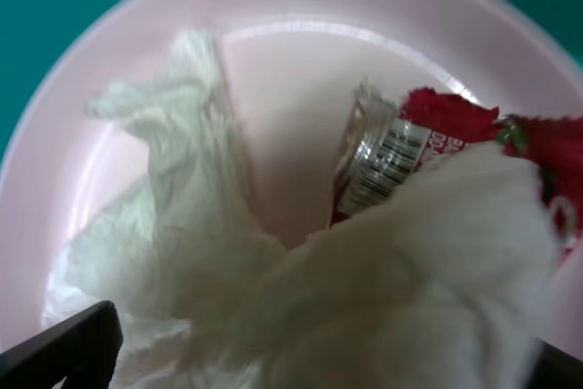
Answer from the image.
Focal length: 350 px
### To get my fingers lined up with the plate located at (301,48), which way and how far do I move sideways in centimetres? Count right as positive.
0.5

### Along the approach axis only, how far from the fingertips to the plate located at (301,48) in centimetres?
4.6

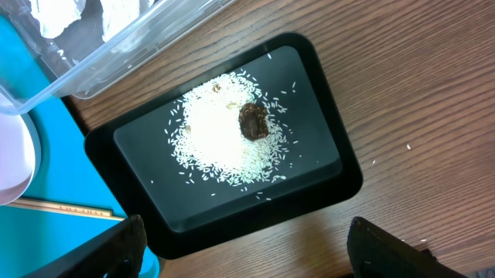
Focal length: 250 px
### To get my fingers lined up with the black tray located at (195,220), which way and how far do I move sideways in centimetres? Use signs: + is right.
-7.0

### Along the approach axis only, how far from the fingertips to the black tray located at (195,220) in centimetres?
19.5

